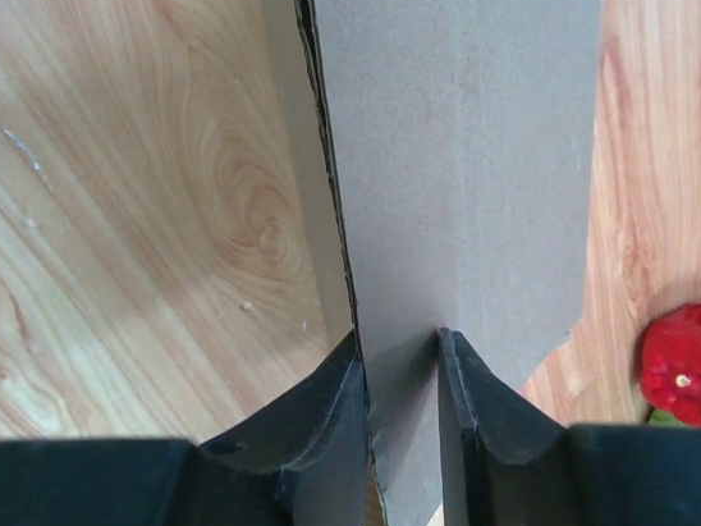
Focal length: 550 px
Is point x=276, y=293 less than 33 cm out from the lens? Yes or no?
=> yes
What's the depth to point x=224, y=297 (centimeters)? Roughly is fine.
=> 20
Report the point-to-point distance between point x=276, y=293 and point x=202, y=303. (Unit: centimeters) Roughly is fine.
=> 3
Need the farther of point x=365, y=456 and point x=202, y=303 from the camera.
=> point x=202, y=303
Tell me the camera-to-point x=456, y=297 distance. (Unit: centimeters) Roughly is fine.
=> 15
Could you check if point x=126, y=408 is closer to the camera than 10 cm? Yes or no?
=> no
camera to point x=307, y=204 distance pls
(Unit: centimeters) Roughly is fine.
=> 21
